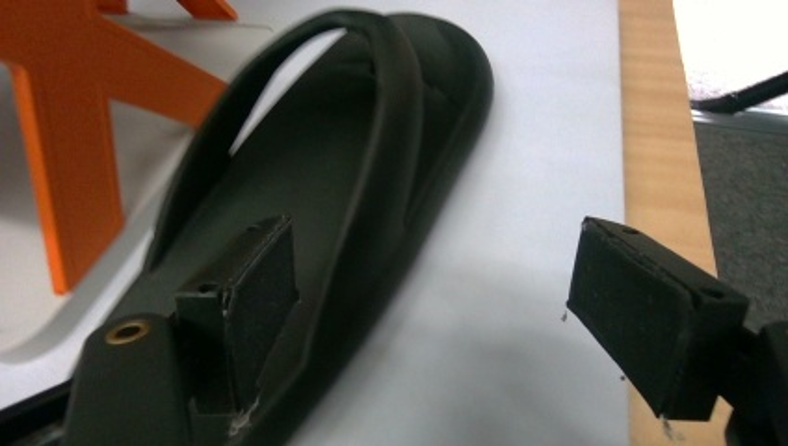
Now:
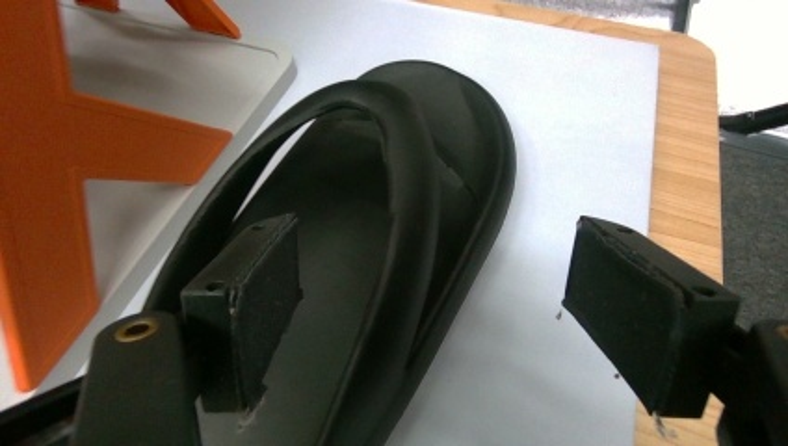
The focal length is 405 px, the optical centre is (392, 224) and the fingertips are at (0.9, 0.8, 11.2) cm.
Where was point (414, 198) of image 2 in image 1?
[400, 96]
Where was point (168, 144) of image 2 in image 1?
[175, 79]
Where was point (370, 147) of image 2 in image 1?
[362, 84]
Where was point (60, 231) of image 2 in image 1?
[90, 143]
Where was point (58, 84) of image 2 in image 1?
[86, 2]
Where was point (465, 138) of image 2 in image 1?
[446, 64]
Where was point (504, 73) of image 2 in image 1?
[475, 21]
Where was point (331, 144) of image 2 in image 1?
[326, 84]
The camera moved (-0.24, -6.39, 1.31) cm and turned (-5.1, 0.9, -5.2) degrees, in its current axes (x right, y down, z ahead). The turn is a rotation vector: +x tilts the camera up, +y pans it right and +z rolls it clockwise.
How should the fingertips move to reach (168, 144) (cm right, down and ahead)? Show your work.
Same point in image 1: (175, 79)
Lens distortion: small
With the camera's turn undone = (175, 79) rotated by (5.1, -0.9, 5.2) degrees = (174, 15)
Shift in y = 15 − 144 = -129 px
Pixels from centre = 15 − 224 = -209 px
Depth = (focal length × move down − pixels from centre × move ahead) / shift = (405 × (-6.39) − (-209) × 1.31) / (-129) = (-2587.95 − (-273.79)) / (-129) = -2314.16 / (-129) = 17.9 cm
Right of the camera ≈ -10.0 cm
Down from the camera ≈ -3.6 cm
From the fingertips = (right, down, depth) − fingertips = (-10.0, -3.6, 17.9) − (0.9, 0.8, 11.2) = (-10.9, -4.4, 6.7) cm
Would closing now pinch that exact spot? no
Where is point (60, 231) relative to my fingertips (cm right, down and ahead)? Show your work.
Same point in image 1: (90, 143)
Lens distortion: small
With the camera's turn undone = (90, 143) rotated by (5.1, -0.9, 5.2) degrees = (83, 75)
Shift in y = 75 − 231 = -156 px
Pixels from centre = 75 − 224 = -149 px
Depth = (focal length × move down − pixels from centre × move ahead) / shift = (405 × (-6.39) − (-149) × 1.31) / (-156) = (-2587.95 − (-195.19)) / (-156) = -2392.76 / (-156) = 15.3 cm
Right of the camera ≈ -12.7 cm
Down from the camera ≈ 0.3 cm
From the fingertips = (right, down, depth) − fingertips = (-12.7, 0.3, 15.3) − (0.9, 0.8, 11.2) = (-13.6, -0.5, 4.1) cm
Would closing now pinch that exact spot? no
